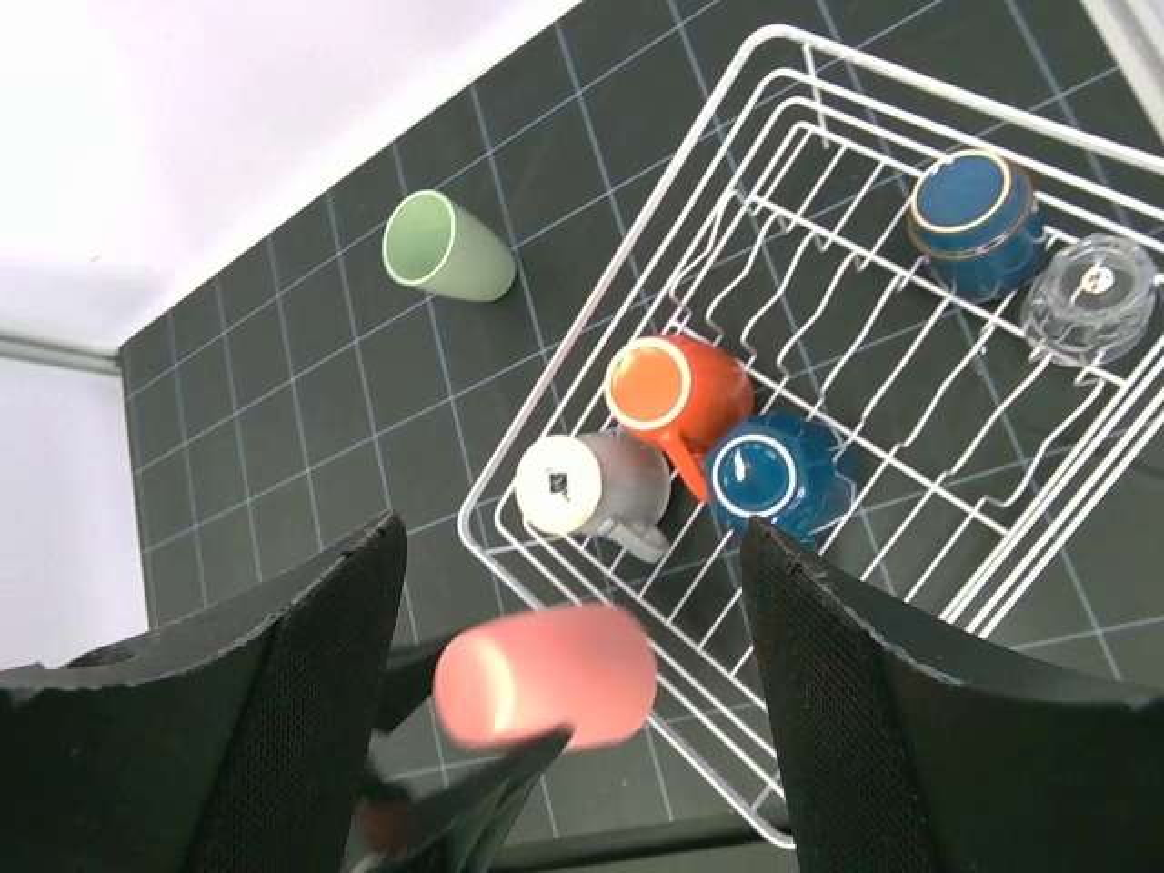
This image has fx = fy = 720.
How long would the white mug at pixel (588, 482) be if I held it up to a ruler?
A) 22.2 centimeters
B) 5.9 centimeters
C) 11.4 centimeters
C)

Ignore everything else; how wide is the pink cup at pixel (528, 673)?
A) 2.7 centimeters
B) 5.8 centimeters
B)

Camera distance of the orange mug at pixel (677, 391)?
A) 43.4 centimeters
B) 30.8 centimeters
C) 21.9 centimeters
D) 61.1 centimeters
A)

